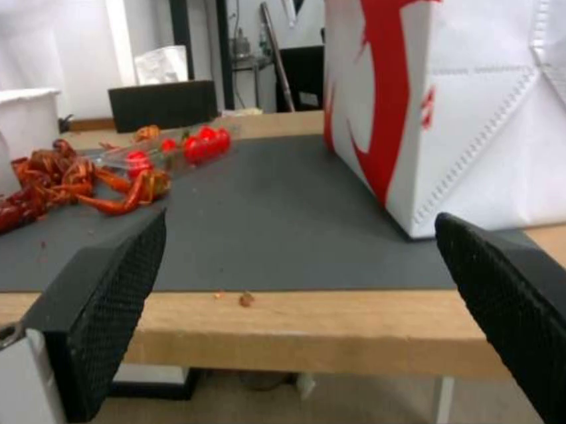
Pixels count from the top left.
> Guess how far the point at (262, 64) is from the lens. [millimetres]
2025 mm
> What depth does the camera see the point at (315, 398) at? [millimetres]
1132 mm
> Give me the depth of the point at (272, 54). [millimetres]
2535 mm
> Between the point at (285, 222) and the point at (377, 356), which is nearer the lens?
the point at (377, 356)
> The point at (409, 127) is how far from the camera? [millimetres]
243 mm
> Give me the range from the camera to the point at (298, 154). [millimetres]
487 mm
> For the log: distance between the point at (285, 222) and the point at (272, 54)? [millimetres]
2424 mm
